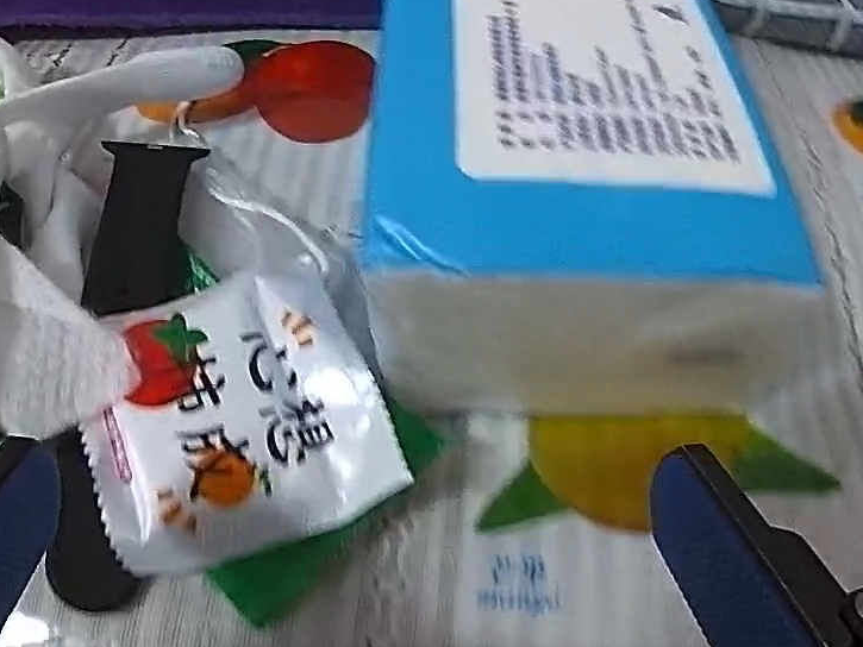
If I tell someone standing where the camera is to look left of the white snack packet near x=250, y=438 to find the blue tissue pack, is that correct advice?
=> No
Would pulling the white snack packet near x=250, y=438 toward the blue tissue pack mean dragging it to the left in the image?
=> No
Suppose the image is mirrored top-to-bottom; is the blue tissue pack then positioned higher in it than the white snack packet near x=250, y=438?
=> No
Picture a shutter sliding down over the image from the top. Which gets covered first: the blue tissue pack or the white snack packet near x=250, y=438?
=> The blue tissue pack
